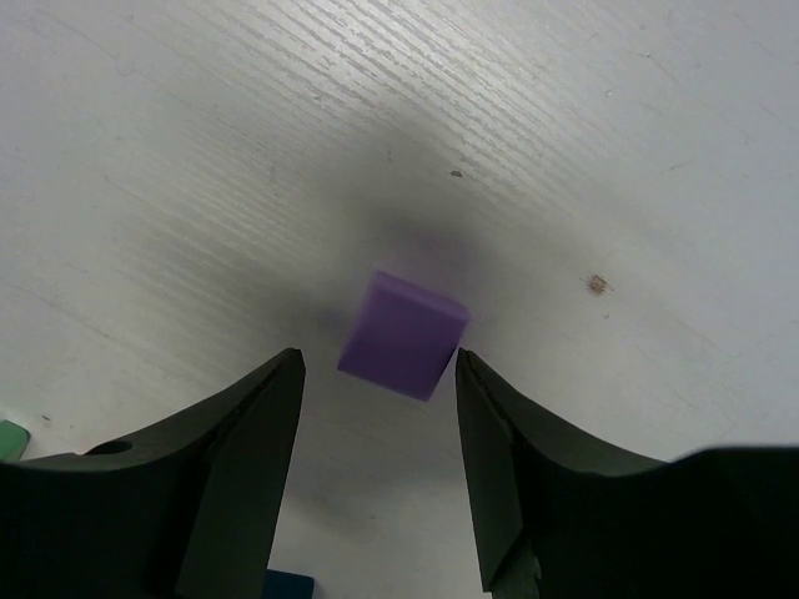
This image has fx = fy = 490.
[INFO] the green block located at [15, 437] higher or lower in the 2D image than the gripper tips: lower
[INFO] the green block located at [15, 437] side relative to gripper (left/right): left
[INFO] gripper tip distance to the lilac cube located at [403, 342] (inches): 0.6
